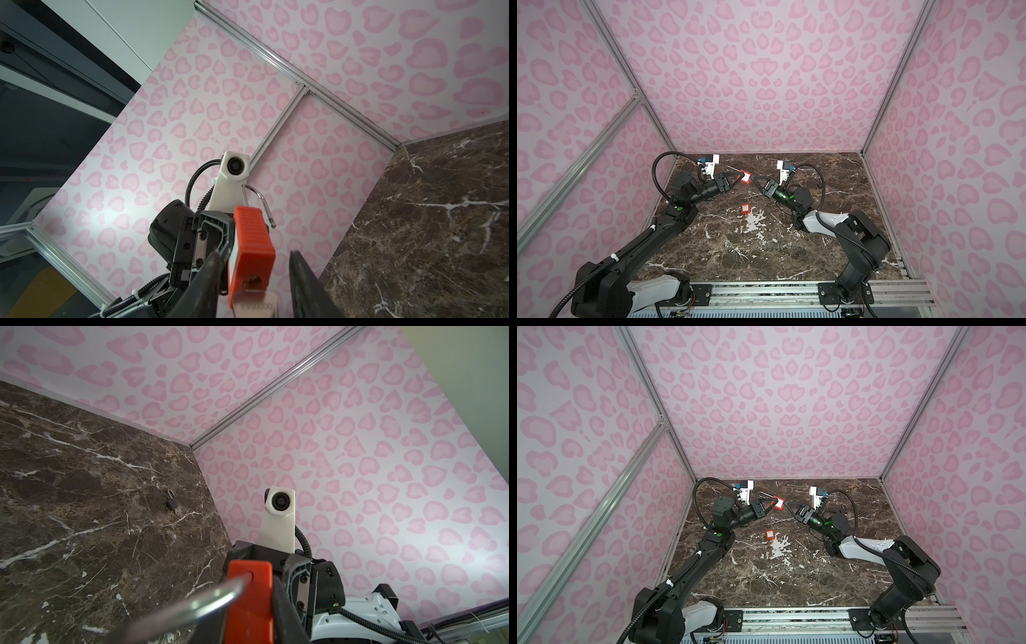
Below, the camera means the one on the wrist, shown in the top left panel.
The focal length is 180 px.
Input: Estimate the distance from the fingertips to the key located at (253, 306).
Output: about 0.020 meters
